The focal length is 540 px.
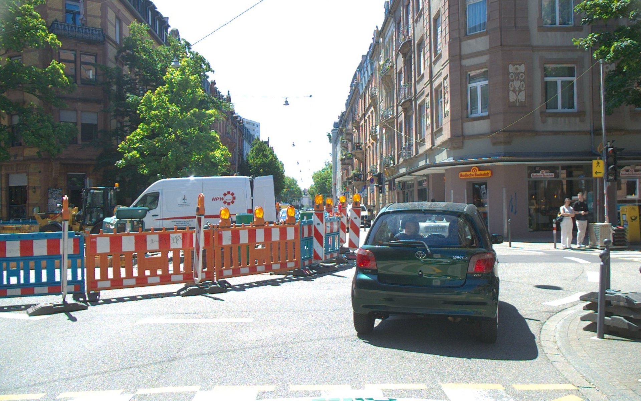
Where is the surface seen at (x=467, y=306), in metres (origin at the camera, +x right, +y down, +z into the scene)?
(1.42, 1.05, 5.42)

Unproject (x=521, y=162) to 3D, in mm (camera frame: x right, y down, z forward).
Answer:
(8414, -1407, 23105)

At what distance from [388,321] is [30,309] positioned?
580cm

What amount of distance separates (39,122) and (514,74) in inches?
958

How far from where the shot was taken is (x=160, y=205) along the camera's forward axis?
2054 cm

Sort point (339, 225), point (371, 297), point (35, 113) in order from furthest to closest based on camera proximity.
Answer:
point (35, 113) > point (339, 225) > point (371, 297)

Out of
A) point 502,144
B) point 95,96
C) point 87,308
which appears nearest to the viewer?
point 87,308

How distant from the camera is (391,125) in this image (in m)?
42.6

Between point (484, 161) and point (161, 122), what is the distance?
779 inches

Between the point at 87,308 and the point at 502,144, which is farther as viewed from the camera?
the point at 502,144

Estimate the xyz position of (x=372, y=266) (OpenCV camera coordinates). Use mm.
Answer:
(506, 719, 5870)

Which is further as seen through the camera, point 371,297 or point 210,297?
point 210,297

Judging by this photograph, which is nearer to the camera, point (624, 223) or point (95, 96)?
point (624, 223)

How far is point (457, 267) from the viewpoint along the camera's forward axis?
18.1 ft

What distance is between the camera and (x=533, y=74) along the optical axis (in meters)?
23.4

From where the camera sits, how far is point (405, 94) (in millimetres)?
36647

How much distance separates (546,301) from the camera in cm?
831

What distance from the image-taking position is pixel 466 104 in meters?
24.5

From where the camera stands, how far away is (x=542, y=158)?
72.3 ft

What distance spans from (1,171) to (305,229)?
103 ft

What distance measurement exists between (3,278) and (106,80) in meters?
26.8

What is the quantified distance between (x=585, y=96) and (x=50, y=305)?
22.4m

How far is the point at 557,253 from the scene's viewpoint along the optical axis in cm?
1535
